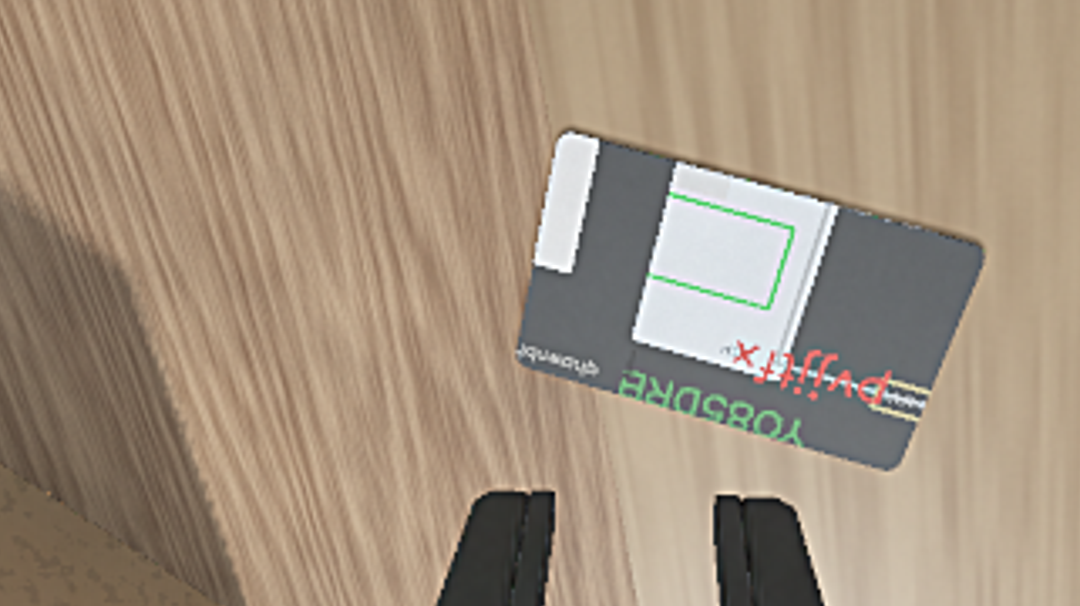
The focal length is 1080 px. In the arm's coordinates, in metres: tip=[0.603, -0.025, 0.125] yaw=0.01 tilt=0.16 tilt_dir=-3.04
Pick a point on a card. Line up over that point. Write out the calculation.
Card: pixel (741, 301)
Going straight down, the gripper lands at: (736, 163)
Offset right in the image ~ 0.004 m
Offset up in the image ~ -0.028 m
Image right, in the arm's axes = (cos(yaw), sin(yaw)) = (cos(0.01), sin(0.01)) = (1.000, 0.010)
Image up, in the arm's axes = (-sin(yaw), cos(yaw)) = (-0.010, 1.000)
Move = offset right * image right + offset up * image up = 0.004 * (1.000, 0.010) + (-0.028) * (-0.010, 1.000) = (0.004, -0.028) m
Goal = tip + move = (0.603, -0.025) + (0.004, -0.028) = (0.607, -0.053) m
Distance to move = sqrt(0.004**2 + (-0.028)**2) = 0.028 m
Lined up before the move (within 0.02 m)? 0.028 >= 0.02, so no
